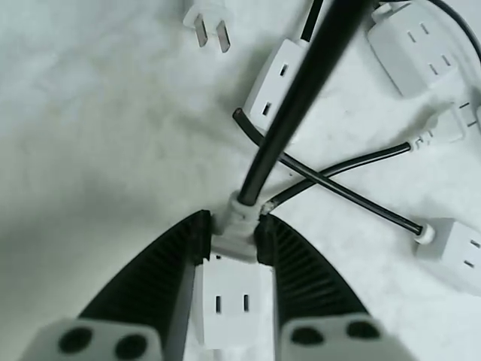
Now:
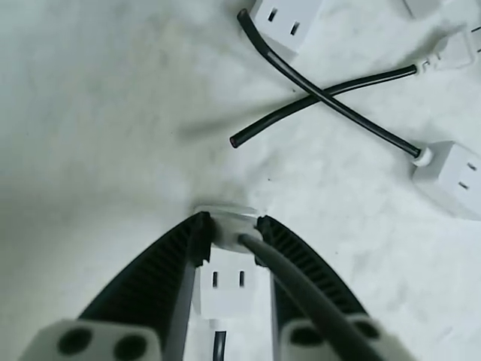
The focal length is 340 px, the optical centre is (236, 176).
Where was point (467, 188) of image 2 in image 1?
[473, 266]
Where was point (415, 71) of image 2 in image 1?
[409, 148]
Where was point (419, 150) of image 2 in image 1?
[421, 227]
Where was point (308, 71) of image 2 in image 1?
[304, 155]
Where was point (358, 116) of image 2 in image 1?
[356, 197]
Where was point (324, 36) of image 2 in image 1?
[317, 120]
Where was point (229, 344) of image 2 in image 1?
out of view
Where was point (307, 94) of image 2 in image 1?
[304, 177]
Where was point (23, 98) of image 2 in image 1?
[22, 200]
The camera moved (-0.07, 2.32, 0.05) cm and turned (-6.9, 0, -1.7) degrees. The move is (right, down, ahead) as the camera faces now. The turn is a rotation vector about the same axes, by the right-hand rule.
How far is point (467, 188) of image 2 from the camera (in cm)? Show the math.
In image 1: (473, 266)
Lens distortion: small
Without the rotation = (473, 266) rotated by (6.9, 0, 1.7) degrees = (465, 230)
Parallax in y = 230 − 188 = 42 px
Pixels from centre = 230 − 176 = 54 px
Depth = (focal length × move down − pixels from centre × move ahead) / parallax = (340 × 2.32 − 54 × 0.05) / 42 = (788.8 − 2.7) / 42 = 786.1 / 42 = 18.7 cm
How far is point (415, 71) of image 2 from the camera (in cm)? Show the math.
In image 1: (409, 148)
Lens distortion: small
Without the rotation = (409, 148) rotated by (6.9, 0, 1.7) degrees = (413, 111)
Parallax in y = 111 − 71 = 40 px
Pixels from centre = 111 − 176 = -65 px
Depth = (focal length × move down − pixels from centre × move ahead) / parallax = (340 × 2.32 − (-65) × 0.05) / 40 = (788.8 − (-3.25)) / 40 = 792.05 / 40 = 19.8 cm
